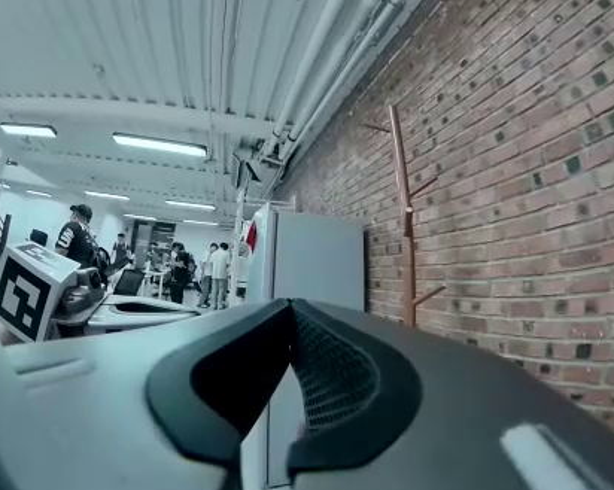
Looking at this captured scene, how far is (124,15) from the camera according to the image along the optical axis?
0.84 metres

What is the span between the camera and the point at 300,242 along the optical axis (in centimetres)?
107.3

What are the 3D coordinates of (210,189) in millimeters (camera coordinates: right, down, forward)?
(-1698, -930, 3673)

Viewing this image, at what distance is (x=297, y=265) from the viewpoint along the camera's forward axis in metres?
1.06

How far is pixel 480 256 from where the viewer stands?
0.65 meters

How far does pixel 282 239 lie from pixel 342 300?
0.43m

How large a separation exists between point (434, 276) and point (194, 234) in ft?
14.55

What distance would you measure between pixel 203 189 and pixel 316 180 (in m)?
2.53

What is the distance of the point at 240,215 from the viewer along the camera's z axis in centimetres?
254.8

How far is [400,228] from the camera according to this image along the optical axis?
103.4cm

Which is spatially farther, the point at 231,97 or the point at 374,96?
the point at 231,97

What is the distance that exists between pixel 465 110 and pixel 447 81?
0.586ft

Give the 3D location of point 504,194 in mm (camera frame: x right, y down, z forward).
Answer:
(611, -126, 560)

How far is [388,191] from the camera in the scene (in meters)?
1.11

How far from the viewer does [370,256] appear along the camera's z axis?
126.0cm

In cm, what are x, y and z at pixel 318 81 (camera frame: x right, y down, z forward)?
(9.2, -115.7, 133.3)

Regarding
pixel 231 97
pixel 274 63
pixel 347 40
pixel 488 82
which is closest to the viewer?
pixel 488 82

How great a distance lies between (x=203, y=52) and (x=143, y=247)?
384.1 centimetres

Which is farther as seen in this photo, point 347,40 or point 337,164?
point 337,164

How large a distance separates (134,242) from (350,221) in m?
4.48

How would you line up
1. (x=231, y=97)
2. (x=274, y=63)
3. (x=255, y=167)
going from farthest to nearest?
1. (x=255, y=167)
2. (x=231, y=97)
3. (x=274, y=63)

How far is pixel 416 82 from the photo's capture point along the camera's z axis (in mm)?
844

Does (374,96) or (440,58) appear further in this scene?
(374,96)
